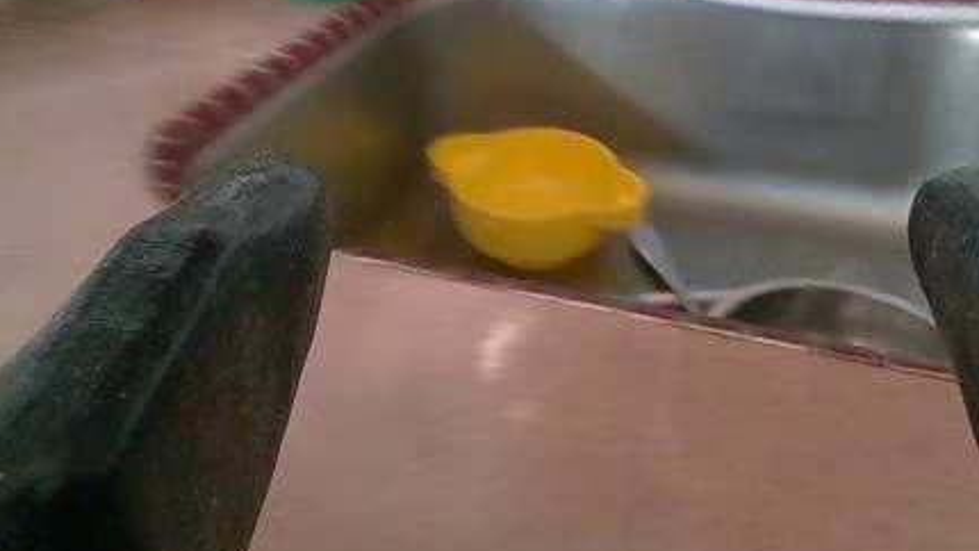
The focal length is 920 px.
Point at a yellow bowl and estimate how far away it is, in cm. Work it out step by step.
Location: (536, 194)
Endpoints: (452, 207), (644, 187)
Span in pixels = √((644 − 452)² + (207 − 187)²) = 193 px
Physical span ≈ 11.7 cm
Depth = focal length × physical span / span in pixels = 920 × 11.7 / 193 = 55.8 cm
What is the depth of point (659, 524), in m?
0.21
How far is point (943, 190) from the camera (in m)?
0.10
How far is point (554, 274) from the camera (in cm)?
55.9
